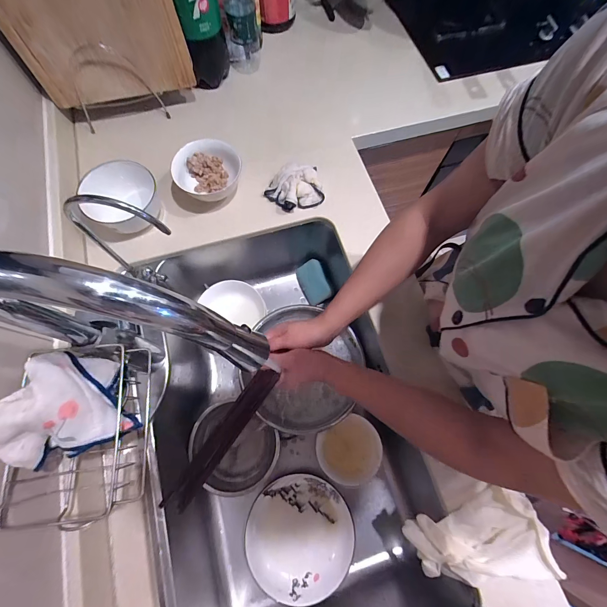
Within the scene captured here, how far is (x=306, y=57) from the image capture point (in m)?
0.800

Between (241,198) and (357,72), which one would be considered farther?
(357,72)

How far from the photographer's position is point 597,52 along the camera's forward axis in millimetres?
201

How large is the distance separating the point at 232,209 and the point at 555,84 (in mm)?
496

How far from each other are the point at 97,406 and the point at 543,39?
1156 millimetres

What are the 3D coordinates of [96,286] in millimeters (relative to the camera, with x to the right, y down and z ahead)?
(-121, -10, 176)

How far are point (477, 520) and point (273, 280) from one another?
1.906ft

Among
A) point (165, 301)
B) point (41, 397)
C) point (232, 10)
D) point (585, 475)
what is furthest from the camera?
point (232, 10)

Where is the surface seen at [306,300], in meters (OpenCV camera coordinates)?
(0.006, -0.009, 0.754)

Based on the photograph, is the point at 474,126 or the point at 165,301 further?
the point at 474,126

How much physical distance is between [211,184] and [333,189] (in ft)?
0.901

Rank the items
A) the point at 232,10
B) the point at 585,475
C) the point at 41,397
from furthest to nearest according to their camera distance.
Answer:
the point at 232,10
the point at 41,397
the point at 585,475

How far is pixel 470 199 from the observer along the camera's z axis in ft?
1.168

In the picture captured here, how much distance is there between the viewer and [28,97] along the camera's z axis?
0.591m

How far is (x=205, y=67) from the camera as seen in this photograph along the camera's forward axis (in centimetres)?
65.3

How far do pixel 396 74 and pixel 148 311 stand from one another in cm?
84.7

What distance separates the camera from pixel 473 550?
1.352ft

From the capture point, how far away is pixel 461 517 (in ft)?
1.409

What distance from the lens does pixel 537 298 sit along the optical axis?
24.3 centimetres

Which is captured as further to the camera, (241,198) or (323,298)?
(323,298)

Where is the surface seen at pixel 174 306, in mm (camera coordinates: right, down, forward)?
(-86, 2, 202)

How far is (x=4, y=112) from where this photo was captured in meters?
0.586

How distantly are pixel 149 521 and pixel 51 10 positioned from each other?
31.92 inches
